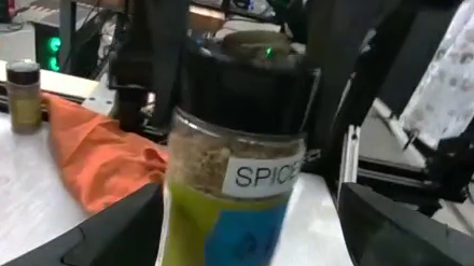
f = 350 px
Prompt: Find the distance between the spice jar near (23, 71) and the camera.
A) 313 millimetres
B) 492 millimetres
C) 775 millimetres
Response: B

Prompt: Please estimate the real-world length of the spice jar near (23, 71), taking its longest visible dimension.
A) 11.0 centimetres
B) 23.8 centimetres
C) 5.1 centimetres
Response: A

